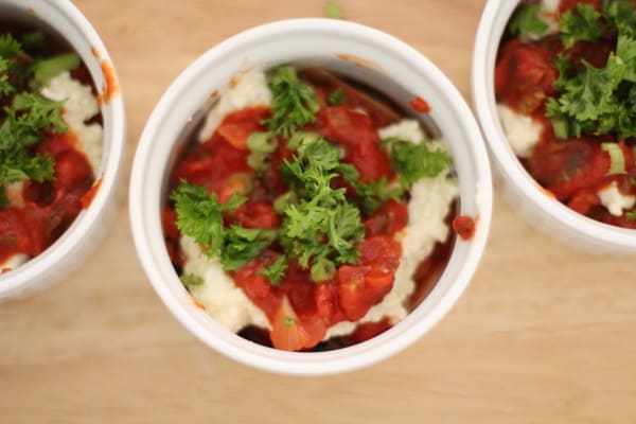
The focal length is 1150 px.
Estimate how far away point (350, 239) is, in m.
0.30
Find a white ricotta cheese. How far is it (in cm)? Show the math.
Pixel: (411, 236)
Endpoints: (182, 245), (447, 211)
Size in pixels = √((447 − 182)² + (245 − 211)²) = 267 px
Real size ≈ 7.1 cm
Distance from the camera = focal length × real size / size in pixels = 1150 × 7.1 / 267 = 30.6 cm
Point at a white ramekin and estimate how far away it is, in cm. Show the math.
Pixel: (346, 60)
Endpoints: (148, 277), (447, 80)
Size in pixels = √((447 − 148)² + (277 − 80)²) = 358 px
Real size ≈ 9.0 cm
Distance from the camera = focal length × real size / size in pixels = 1150 × 9.0 / 358 = 28.9 cm
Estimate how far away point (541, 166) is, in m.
0.32
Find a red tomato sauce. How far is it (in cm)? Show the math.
Pixel: (296, 288)
Endpoints: (228, 115), (366, 337)
Size in pixels = √((366 − 228)² + (337 − 115)²) = 261 px
Real size ≈ 7.0 cm
Distance from the camera = focal length × real size / size in pixels = 1150 × 7.0 / 261 = 30.8 cm
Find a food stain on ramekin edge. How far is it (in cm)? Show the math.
Pixel: (107, 78)
Endpoints: (93, 46), (109, 101)
Size in pixels = √((109 − 93)² + (101 − 46)²) = 57 px
Real size ≈ 1.5 cm
Distance from the camera = focal length × real size / size in pixels = 1150 × 1.5 / 57 = 30.3 cm
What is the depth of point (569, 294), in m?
0.34
